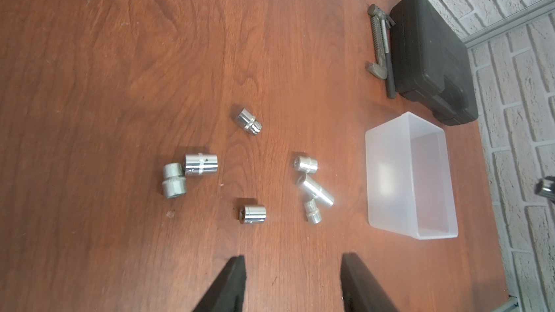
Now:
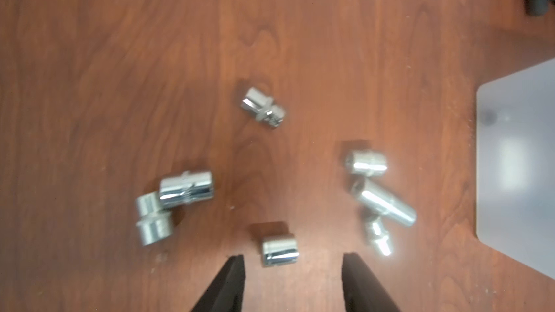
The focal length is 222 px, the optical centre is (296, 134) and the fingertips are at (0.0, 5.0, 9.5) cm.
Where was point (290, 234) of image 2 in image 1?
[260, 205]
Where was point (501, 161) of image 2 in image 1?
[378, 176]
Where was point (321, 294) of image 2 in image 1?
[276, 252]
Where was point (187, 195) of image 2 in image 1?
[202, 168]
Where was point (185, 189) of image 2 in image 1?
[201, 163]
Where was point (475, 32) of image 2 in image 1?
[363, 102]
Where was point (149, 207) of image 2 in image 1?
[173, 172]
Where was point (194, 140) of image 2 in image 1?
[202, 135]
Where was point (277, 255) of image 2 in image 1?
[252, 215]
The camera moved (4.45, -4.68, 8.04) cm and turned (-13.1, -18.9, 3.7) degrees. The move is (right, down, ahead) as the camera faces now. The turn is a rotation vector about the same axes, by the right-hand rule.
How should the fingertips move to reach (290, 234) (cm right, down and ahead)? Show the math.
Match in image 1: (260, 205)
Lens distortion: small
Corrected for the turn = (260, 205) rotated by (13.1, 18.9, -3.7) degrees = (337, 152)
Disparity in y = 152 - 234 = -82 px
Pixels from centre = 152 - 134 = 18 px
Depth = (focal length * move down - pixels from centre * move ahead) / disparity = (222 * (-4.68) - 18 * 8.04) / (-82) = (-1038.96 - 144.72) / (-82) = -1183.68 / (-82) = 14.4 cm
Right of the camera ~ -0.4 cm
Down from the camera ~ 6.1 cm
From the fingertips = (right, down, depth) - fingertips = (-0.4, 6.1, 14.4) - (0.0, 5.0, 9.5) = (-0.4, 1.1, 4.9) cm
Between the fingers? no
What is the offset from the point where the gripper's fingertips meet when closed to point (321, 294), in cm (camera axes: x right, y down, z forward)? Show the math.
Match in image 1: (276, 252)
Lens distortion: small
Corrected for the turn = (276, 252) rotated by (13.1, 18.9, -3.7) degrees = (355, 194)
Disparity in y = 194 - 294 = -100 px
Pixels from centre = 194 - 134 = 60 px
Depth = (focal length * move down - pixels from centre * move ahead) / disparity = (222 * (-4.68) - 60 * 8.04) / (-100) = (-1038.96 - 482.4) / (-100) = -1521.36 / (-100) = 15.2 cm
Right of the camera ~ 1.7 cm
Down from the camera ~ 10.3 cm
From the fingertips = (right, down, depth) - fingertips = (1.7, 10.3, 15.2) - (0.0, 5.0, 9.5) = (1.7, 5.3, 5.7) cm
Between the fingers? no
